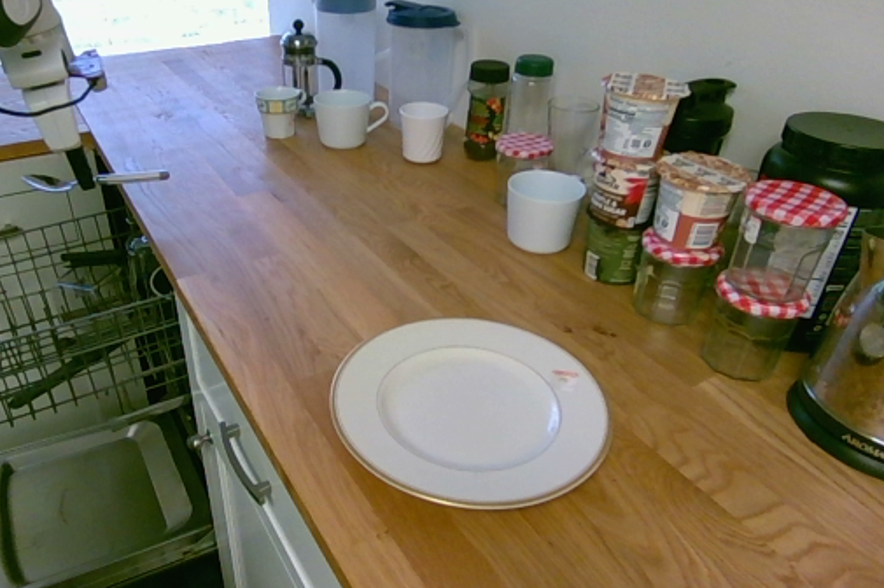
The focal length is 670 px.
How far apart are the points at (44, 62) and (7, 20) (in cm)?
8.1
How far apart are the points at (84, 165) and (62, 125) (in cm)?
12.7
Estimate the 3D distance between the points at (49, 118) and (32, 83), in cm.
4.2
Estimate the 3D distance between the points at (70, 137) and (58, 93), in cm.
5.2
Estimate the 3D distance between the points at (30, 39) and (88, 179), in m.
0.207
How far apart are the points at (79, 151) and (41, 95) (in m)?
0.129
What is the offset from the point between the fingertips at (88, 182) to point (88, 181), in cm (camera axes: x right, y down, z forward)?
0.5, -0.1, -1.2
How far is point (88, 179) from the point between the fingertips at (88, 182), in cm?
1.5
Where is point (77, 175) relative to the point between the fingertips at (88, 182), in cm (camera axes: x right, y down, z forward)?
-0.5, -0.6, -2.4
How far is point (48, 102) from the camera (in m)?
0.784
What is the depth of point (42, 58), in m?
0.781
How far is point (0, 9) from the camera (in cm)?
68.8
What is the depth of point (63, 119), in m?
0.797
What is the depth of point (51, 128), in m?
0.797
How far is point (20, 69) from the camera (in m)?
0.769
